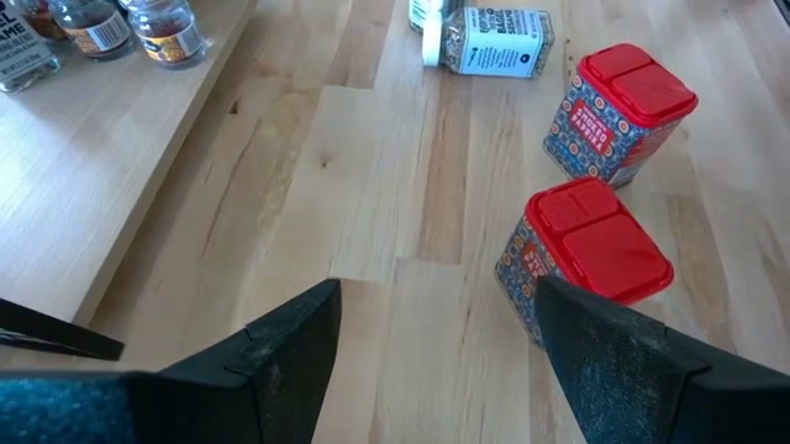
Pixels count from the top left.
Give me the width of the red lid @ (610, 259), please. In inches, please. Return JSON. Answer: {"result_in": 2.6}
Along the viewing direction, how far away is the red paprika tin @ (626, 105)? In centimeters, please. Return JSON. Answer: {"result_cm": 23.9}
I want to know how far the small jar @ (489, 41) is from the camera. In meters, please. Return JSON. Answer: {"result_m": 0.333}
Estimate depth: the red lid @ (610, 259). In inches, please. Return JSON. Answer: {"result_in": 7.3}
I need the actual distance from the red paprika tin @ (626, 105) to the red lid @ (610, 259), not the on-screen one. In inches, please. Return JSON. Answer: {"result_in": 4.3}
